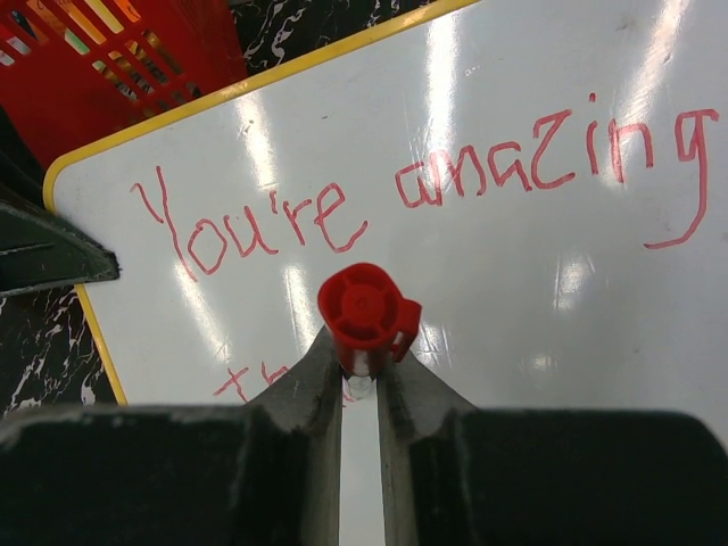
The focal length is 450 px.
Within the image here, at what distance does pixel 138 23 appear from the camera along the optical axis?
1.018 feet

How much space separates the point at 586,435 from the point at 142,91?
0.412 meters

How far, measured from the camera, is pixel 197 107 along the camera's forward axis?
0.215 metres

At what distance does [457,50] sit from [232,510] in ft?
0.623

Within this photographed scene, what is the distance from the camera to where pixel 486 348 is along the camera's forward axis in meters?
0.202

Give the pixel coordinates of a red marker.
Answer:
(362, 313)

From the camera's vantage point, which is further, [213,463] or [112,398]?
[112,398]

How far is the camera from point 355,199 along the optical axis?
204mm

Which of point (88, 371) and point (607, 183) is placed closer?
point (607, 183)

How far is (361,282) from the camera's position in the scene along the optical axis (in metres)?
0.074

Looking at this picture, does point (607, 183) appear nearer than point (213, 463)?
No

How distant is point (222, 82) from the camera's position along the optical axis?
14.84 inches

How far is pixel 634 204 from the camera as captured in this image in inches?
6.89

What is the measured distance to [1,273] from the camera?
0.801ft

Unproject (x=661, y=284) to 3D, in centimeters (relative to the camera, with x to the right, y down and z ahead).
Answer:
(11.8, 0.3, 17.8)

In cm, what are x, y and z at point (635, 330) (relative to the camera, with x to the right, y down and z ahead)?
(11.1, 2.2, 18.4)

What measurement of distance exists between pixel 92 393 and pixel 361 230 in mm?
352

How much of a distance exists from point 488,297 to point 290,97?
12.7 cm
